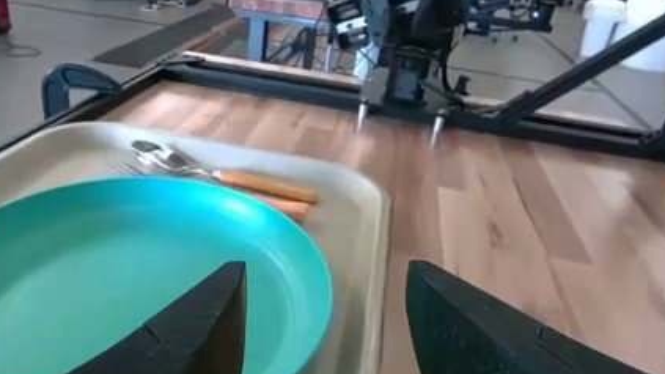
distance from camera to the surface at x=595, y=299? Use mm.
418
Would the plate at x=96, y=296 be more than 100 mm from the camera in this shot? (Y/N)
Y.
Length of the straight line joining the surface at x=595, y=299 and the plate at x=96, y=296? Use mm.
375
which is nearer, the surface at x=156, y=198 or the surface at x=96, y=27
surface at x=156, y=198
